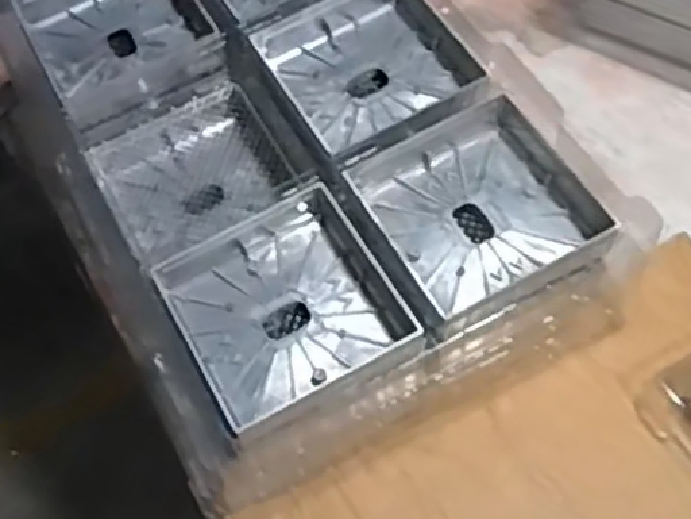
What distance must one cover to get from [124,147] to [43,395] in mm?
856

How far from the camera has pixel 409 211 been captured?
639mm

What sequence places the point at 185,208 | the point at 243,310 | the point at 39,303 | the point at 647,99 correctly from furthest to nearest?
the point at 39,303
the point at 647,99
the point at 185,208
the point at 243,310

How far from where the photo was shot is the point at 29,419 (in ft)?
4.732

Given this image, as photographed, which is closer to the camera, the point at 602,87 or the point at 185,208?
the point at 185,208

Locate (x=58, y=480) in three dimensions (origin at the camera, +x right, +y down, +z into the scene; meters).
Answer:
(-0.476, 0.366, 1.428)

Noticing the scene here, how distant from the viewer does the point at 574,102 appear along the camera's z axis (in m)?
0.788

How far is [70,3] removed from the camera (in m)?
0.774

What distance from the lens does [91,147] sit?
0.697 m

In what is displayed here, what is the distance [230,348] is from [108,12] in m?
0.342

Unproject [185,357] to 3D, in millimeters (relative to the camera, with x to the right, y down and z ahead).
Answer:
(-107, 66, 587)

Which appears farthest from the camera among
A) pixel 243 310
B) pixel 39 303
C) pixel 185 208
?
pixel 39 303

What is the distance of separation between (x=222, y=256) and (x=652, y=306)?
0.322 meters

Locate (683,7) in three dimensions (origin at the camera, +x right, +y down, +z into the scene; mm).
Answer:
(275, -205, 759)

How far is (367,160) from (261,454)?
0.221 meters

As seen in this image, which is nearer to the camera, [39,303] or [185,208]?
[185,208]

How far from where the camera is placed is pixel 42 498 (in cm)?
143.0

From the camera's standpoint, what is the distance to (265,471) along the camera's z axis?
568mm

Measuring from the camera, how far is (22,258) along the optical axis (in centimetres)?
135.2

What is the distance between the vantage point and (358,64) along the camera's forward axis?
717 mm

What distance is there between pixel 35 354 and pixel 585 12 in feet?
3.329

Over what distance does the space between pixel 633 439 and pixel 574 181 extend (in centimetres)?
18.2

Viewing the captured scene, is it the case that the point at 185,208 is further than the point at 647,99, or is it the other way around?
the point at 647,99
